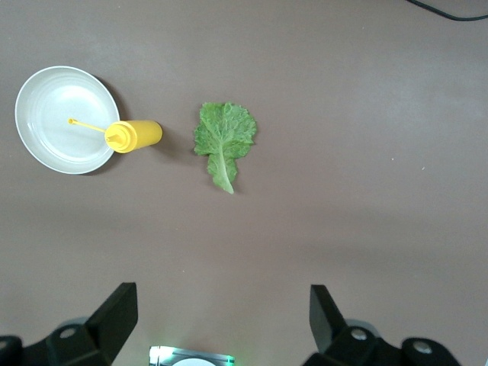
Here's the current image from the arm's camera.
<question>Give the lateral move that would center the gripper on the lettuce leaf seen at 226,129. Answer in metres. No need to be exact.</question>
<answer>0.02 to the left</answer>
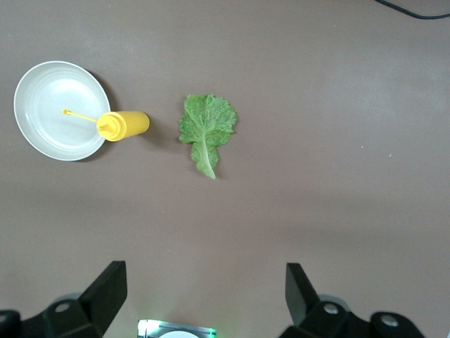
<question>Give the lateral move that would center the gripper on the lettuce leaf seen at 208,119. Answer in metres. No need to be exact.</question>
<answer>0.02 to the left</answer>
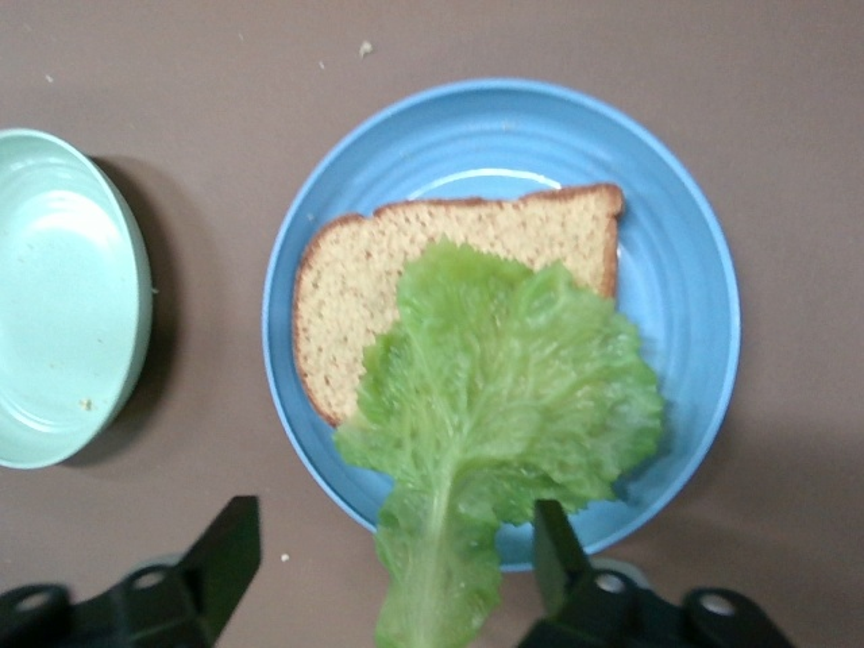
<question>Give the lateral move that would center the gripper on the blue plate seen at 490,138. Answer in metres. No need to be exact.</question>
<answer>0.04 to the right</answer>
